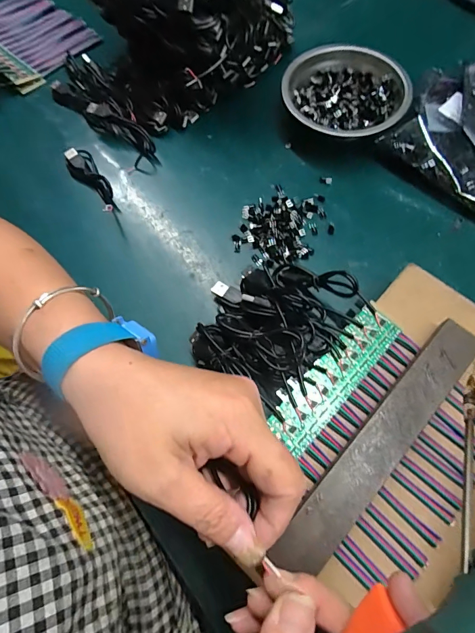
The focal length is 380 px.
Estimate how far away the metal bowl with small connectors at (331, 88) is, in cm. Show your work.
Edges: (280, 92), (413, 92)
Physical span ≈ 14.2 cm
Apparent span = 413 − 280 = 133 px
Depth = focal length × physical span / apparent span = 380 × 14.2 / 133 = 40.6 cm
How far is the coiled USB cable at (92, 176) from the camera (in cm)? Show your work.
Edges: (70, 148), (112, 211)
Physical span ≈ 7.8 cm
Apparent span = √((112 − 70)² + (211 − 148)²) = 76 px
Depth = focal length × physical span / apparent span = 380 × 7.8 / 76 = 39.0 cm
